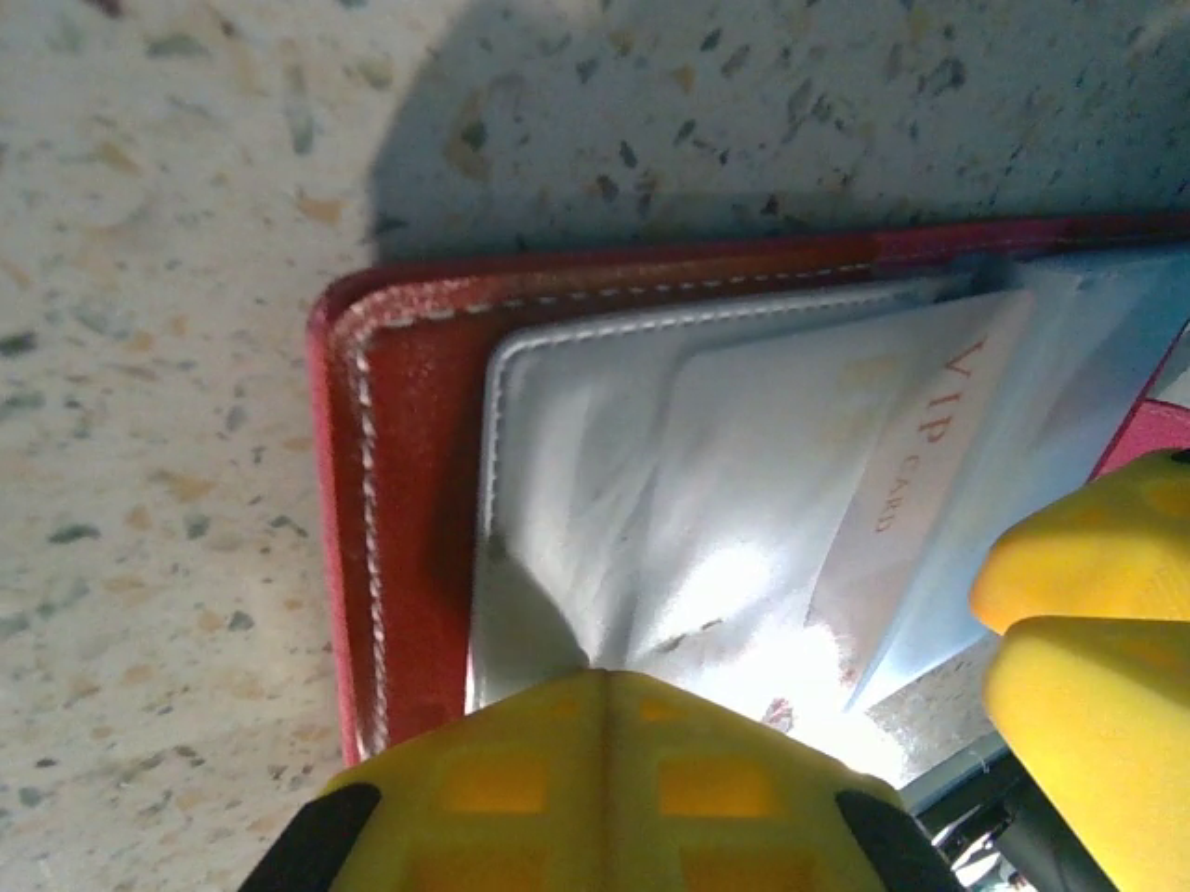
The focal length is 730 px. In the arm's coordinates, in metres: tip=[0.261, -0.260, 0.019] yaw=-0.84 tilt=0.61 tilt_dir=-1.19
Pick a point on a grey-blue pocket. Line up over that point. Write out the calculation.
Grey-blue pocket: at (614, 484)
Where the gripper would land: (568, 659)
Error right in the picture ≈ 0.003 m
Error up in the picture ≈ 0.035 m
Picture right, in the arm's axes = (cos(yaw), sin(yaw)) = (cos(-0.84), sin(-0.84)) = (0.667, -0.745)
Picture up, in the arm's axes = (-sin(yaw), cos(yaw)) = (0.745, 0.667)
Move = error right × picture right + error up × picture up = 0.003 × (0.667, -0.745) + 0.035 × (0.745, 0.667) = (0.028, 0.021) m
New position = tip + move = (0.261, -0.260) + (0.028, 0.021) = (0.289, -0.239) m
Distance to move = √(0.028² + 0.021²) = 0.035 m
Lined up before moving (within 0.02 m)? 0.035 ≥ 0.02, so no
